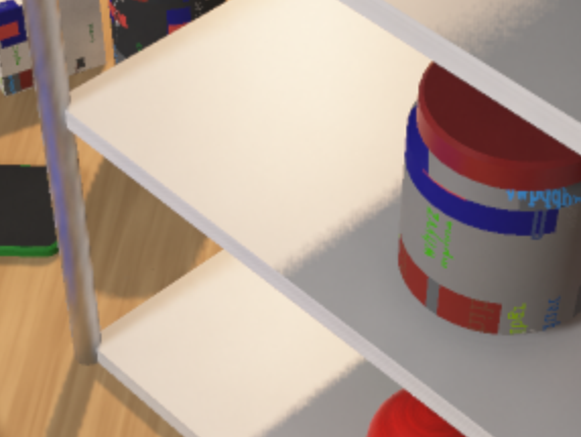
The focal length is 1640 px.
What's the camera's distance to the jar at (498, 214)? around 62.0 centimetres
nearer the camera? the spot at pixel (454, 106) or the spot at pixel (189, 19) the spot at pixel (454, 106)
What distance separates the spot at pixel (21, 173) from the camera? around 99.9 centimetres
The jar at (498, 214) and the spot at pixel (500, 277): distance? around 3.4 centimetres
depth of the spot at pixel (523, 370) around 66.1 centimetres
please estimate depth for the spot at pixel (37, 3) around 72.8 centimetres
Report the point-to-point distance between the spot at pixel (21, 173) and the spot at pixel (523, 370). around 43.4 centimetres
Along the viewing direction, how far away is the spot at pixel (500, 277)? around 64.3 centimetres
